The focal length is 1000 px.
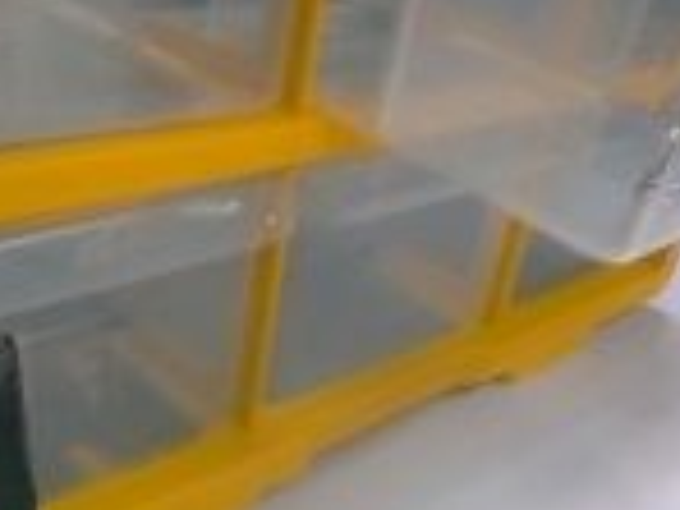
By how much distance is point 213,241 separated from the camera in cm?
23.2

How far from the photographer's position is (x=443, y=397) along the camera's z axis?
365 mm

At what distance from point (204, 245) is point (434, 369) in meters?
0.136

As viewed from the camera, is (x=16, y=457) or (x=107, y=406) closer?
(x=16, y=457)

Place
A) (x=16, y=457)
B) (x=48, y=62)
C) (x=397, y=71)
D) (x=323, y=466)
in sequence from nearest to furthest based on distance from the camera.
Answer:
(x=16, y=457)
(x=48, y=62)
(x=397, y=71)
(x=323, y=466)

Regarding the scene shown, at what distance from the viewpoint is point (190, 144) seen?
0.215 meters

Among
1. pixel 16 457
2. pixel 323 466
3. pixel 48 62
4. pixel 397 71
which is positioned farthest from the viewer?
pixel 323 466

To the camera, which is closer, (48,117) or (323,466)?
(48,117)

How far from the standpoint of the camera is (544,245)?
1.290 ft

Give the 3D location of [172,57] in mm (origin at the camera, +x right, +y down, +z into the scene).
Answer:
(-35, -41, 210)

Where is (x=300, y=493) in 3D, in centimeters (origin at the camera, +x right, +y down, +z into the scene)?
(-1.2, 7.4, 30.3)

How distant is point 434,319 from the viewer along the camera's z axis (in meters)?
0.351

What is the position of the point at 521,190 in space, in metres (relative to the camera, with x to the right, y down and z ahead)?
(0.039, -0.014, 0.216)

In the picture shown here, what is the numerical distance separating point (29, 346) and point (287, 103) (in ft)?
0.268

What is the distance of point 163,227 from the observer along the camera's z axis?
21.8 centimetres

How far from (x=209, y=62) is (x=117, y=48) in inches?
0.95

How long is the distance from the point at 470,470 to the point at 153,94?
0.179m

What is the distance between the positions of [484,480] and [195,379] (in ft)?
0.364

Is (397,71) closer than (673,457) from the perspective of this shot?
Yes

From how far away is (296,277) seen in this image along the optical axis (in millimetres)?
284

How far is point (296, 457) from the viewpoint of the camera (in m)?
0.294

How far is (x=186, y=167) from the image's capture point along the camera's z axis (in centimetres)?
21.5

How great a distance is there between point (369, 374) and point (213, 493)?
7.7 centimetres
